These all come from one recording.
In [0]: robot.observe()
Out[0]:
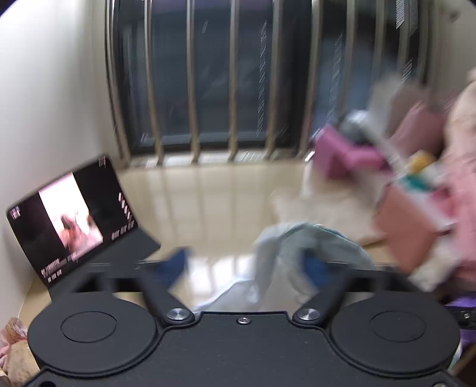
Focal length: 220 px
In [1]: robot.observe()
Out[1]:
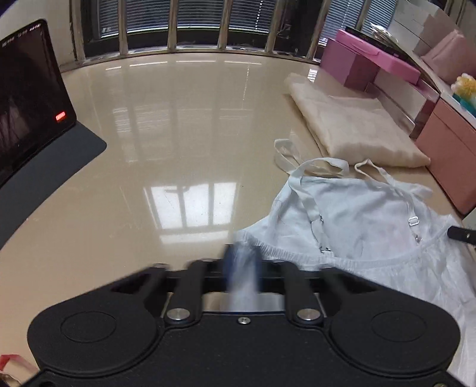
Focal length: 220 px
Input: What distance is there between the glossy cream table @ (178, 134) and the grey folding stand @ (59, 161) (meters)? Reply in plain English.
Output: Straight-line distance, the glossy cream table @ (178, 134) to the grey folding stand @ (59, 161): 0.157m.
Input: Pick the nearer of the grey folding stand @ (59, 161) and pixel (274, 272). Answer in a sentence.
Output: Looking at the grey folding stand @ (59, 161) and pixel (274, 272), what sits nearer the lens is pixel (274, 272).
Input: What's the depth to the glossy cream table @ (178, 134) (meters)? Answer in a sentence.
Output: Along the camera's viewing axis, the glossy cream table @ (178, 134) is 0.250m out.
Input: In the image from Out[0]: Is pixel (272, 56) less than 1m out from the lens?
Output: yes
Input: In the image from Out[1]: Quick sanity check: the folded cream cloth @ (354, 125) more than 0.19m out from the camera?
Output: yes
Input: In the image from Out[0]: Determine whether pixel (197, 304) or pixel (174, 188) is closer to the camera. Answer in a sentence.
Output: In the depth comparison of pixel (197, 304) and pixel (174, 188), the closer one is pixel (197, 304).
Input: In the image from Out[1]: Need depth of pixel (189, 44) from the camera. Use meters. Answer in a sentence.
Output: The depth of pixel (189, 44) is 0.473m.
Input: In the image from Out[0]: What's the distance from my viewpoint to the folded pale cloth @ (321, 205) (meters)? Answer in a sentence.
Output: Measured from the camera, the folded pale cloth @ (321, 205) is 0.575m away.
